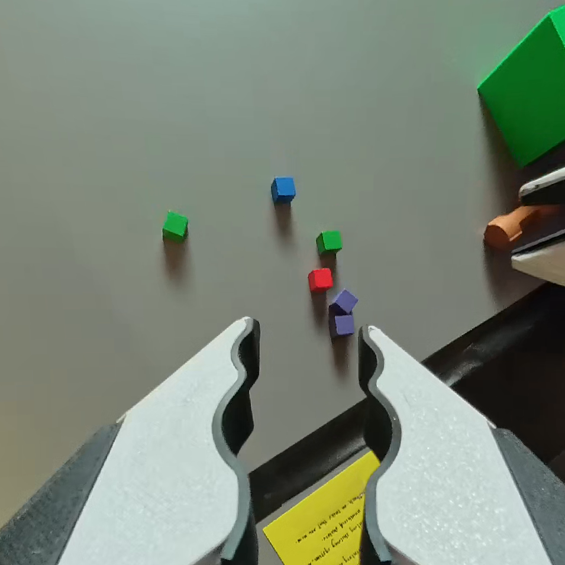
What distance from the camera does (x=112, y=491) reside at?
0.08 metres

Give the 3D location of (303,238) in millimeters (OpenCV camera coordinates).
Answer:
(13, -20, 277)

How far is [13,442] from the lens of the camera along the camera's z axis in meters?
0.21

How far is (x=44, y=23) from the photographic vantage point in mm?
272

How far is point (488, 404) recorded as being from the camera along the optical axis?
278 millimetres

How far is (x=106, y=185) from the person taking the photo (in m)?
0.26

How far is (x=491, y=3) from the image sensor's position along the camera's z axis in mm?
356

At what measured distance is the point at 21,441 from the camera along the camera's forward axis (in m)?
0.21

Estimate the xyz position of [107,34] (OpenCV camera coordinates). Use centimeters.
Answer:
(-8.6, -11.8, 27.9)

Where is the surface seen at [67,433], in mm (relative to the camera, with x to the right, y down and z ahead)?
(-100, 73, 220)

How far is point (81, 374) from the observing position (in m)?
0.23

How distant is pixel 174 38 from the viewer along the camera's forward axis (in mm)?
288
